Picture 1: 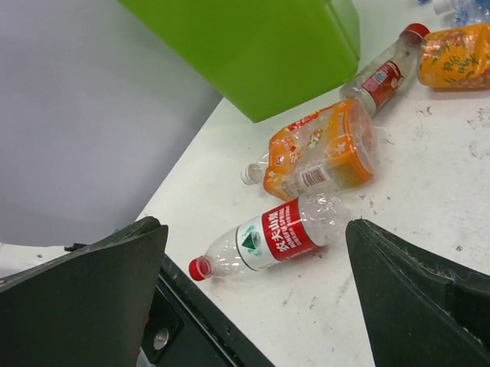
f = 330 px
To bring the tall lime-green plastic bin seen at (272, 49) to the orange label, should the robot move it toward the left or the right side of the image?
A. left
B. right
B
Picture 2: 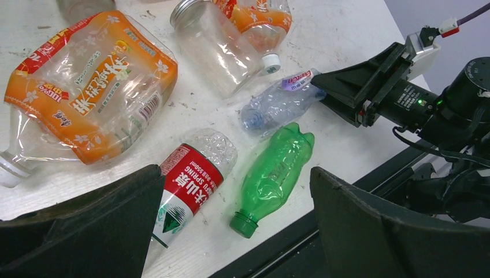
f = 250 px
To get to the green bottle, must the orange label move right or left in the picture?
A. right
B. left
A
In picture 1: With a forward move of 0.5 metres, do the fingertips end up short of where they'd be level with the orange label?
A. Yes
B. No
B
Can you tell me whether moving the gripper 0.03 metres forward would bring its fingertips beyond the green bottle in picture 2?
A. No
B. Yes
A
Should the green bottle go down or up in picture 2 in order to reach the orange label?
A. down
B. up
B
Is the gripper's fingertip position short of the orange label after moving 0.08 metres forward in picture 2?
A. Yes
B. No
A
